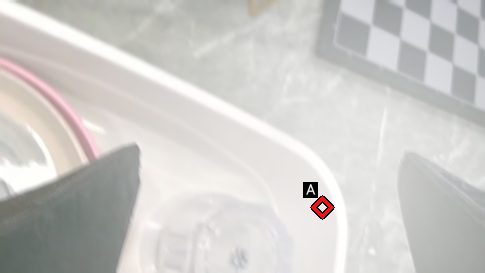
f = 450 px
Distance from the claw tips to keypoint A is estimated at 16.6 cm.
